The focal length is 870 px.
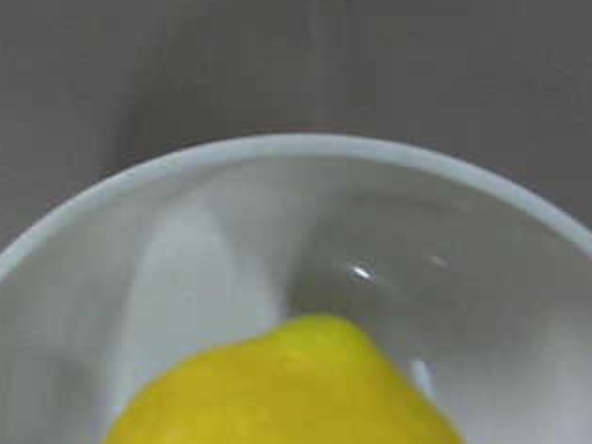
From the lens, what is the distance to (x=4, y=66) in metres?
0.203

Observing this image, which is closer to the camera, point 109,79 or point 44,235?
point 44,235

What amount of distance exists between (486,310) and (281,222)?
0.054 metres

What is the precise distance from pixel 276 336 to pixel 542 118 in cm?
8.9

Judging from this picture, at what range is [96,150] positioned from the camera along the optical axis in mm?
208

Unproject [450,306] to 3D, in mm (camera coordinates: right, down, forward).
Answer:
(37, 20, 217)

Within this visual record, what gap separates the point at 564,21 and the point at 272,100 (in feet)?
0.225

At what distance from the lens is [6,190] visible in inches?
8.23

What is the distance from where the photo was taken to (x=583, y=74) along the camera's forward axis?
0.208 m

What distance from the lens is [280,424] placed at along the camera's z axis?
5.45 inches

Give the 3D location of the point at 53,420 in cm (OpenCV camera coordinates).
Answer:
(-5.6, 4.6, 19.8)

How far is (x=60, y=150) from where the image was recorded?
8.17 inches

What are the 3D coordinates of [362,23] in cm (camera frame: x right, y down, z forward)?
(1.5, -4.6, 20.4)

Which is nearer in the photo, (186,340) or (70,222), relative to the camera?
(70,222)

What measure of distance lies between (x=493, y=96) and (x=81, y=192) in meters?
0.100

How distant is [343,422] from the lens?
0.462ft

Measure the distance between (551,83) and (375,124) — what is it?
0.041 metres

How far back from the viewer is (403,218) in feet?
0.692

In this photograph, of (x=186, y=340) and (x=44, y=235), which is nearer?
(x=44, y=235)

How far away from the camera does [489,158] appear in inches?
8.29
